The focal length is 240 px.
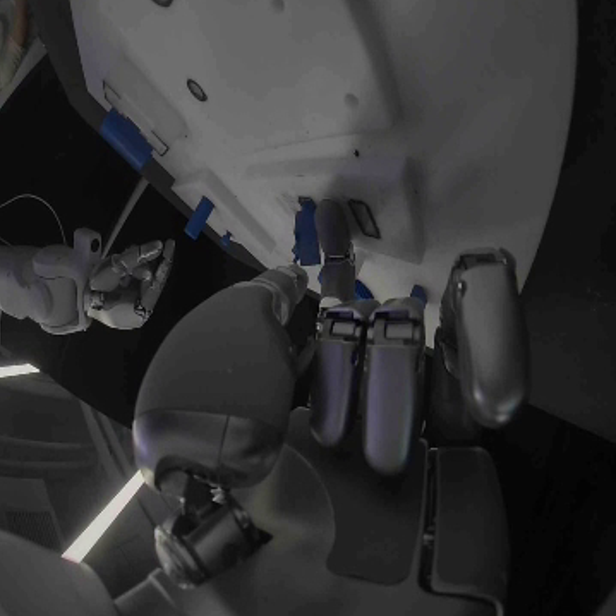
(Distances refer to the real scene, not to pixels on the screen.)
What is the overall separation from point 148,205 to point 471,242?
135.8cm

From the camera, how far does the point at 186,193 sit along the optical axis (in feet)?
0.84

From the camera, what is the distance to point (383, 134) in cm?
7.2

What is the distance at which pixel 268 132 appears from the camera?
9.3 centimetres

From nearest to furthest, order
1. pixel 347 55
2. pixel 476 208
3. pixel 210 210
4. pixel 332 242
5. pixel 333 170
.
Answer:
pixel 347 55 → pixel 476 208 → pixel 333 170 → pixel 332 242 → pixel 210 210

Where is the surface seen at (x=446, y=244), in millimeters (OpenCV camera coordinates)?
(67, -23, 100)

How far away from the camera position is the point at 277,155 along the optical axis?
121 mm

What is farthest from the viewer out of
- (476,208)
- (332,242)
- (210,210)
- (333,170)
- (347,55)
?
(210,210)

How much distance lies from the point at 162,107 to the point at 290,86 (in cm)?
13.0

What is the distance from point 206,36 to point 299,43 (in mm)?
41

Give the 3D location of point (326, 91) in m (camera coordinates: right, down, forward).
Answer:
(0.006, -0.053, 0.060)

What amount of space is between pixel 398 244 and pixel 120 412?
159.6cm

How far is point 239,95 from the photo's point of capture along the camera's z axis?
7.9cm

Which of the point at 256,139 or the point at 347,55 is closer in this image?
the point at 347,55

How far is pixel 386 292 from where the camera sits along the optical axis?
0.653ft

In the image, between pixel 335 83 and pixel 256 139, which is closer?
pixel 335 83

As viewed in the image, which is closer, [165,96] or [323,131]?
[323,131]

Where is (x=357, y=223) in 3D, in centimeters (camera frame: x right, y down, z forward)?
(2.6, -3.5, 11.8)

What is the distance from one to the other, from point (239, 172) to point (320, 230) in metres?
0.09

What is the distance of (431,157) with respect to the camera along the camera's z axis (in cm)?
6.8

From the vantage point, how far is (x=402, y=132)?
2.63 inches

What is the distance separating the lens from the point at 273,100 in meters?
0.07
